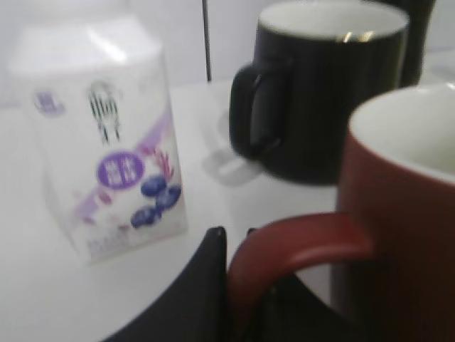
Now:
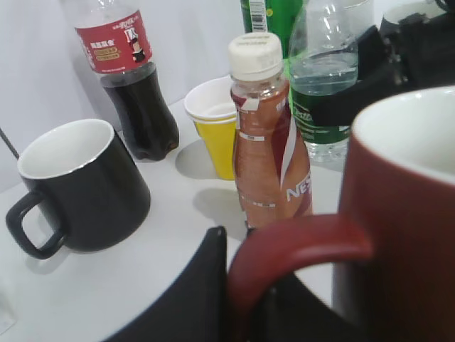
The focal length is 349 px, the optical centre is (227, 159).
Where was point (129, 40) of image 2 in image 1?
out of view
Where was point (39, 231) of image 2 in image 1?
[218, 137]
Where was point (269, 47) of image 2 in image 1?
out of view
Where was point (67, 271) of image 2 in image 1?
[258, 193]
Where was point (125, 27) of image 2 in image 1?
out of view
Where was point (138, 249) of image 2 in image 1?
hidden
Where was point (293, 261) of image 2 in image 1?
on the gripper
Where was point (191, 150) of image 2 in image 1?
hidden
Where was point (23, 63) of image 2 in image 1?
out of view
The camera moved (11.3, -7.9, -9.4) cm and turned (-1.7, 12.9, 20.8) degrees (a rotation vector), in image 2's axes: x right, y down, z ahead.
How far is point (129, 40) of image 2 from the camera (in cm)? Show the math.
Match in image 1: out of view, so can't triangulate
Estimated depth: about 31.7 cm
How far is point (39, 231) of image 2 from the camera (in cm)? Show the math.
Match in image 1: (218, 137)
Lens distortion: small
With the camera's turn undone = (218, 137) rotated by (1.7, -12.9, -20.8) degrees = (130, 145)
Disparity in x = 130 - 39 = 91 px
Pixels from centre = 130 - 227 = -97 px
Depth = (focal length * move right - pixels from centre * move ahead) / disparity = (349 * 11.3 - (-97) * (-9.4)) / 91 = (3943.7 - 911.8) / 91 = 3031.9 / 91 = 33.3 cm
